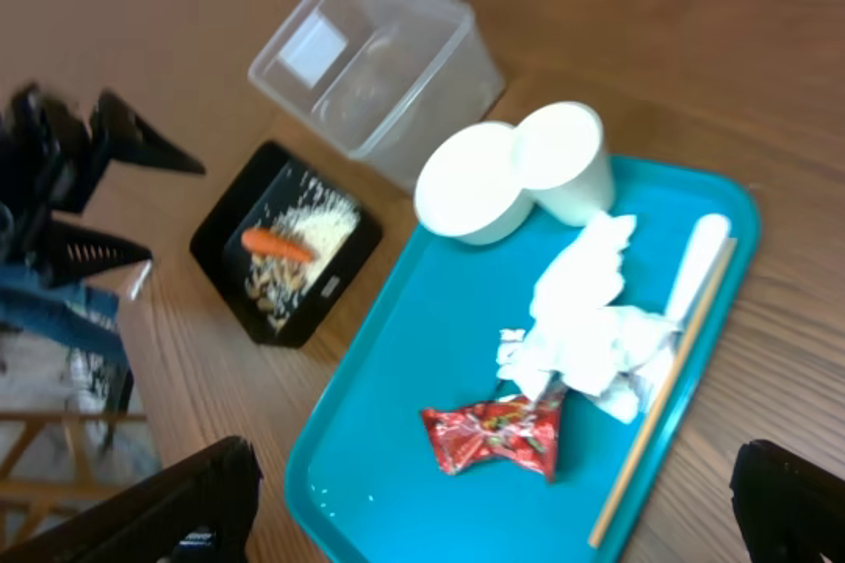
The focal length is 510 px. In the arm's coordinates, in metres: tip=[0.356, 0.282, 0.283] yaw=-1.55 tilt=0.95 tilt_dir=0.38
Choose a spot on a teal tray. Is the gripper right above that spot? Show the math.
Teal tray: at (385, 510)
Going straight down, the gripper lands at: (689, 500)
Offset right in the image ≈ -0.245 m
Offset up in the image ≈ -0.007 m
Image right, in the arm's axes = (cos(yaw), sin(yaw)) = (cos(-1.55), sin(-1.55)) = (0.021, -1.000)
Image up, in the arm's axes = (-sin(yaw), cos(yaw)) = (1.000, 0.021)
Move = offset right * image right + offset up * image up = -0.245 * (0.021, -1.000) + (-0.007) * (1.000, 0.021) = (-0.012, 0.245) m
Target = tip + move = (0.356, 0.282) + (-0.012, 0.245) = (0.344, 0.527) m
Distance to move = sqrt((-0.012)^2 + 0.245^2) = 0.245 m
Lined up (within 0.02 m)? 0.245 >= 0.02, so no
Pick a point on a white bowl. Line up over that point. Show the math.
White bowl: at (473, 204)
Going straight down, the gripper lands at: (689, 500)
Offset right in the image ≈ -0.153 m
Offset up in the image ≈ 0.256 m
Image right, in the arm's axes = (cos(yaw), sin(yaw)) = (cos(-1.55), sin(-1.55)) = (0.021, -1.000)
Image up, in the arm's axes = (-sin(yaw), cos(yaw)) = (1.000, 0.021)
Move = offset right * image right + offset up * image up = -0.153 * (0.021, -1.000) + 0.256 * (1.000, 0.021) = (0.253, 0.158) m
Target = tip + move = (0.356, 0.282) + (0.253, 0.158) = (0.609, 0.440) m
Distance to move = sqrt(0.253^2 + 0.158^2) = 0.298 m
Already lined up (within 0.02 m)? 0.298 >= 0.02, so no
